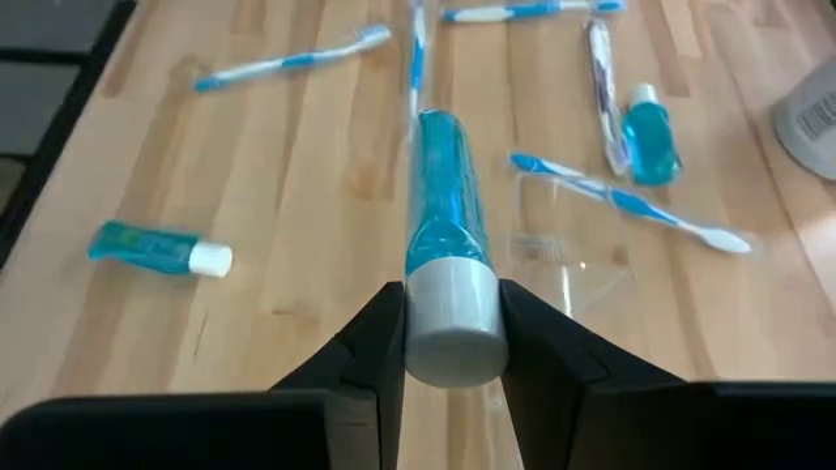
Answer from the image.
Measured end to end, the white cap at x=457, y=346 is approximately 2.7 centimeters.
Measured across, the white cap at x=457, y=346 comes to 1.9 centimeters.
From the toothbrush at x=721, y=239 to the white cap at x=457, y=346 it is 31.5 centimeters.
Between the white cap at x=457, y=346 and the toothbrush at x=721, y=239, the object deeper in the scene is the toothbrush.
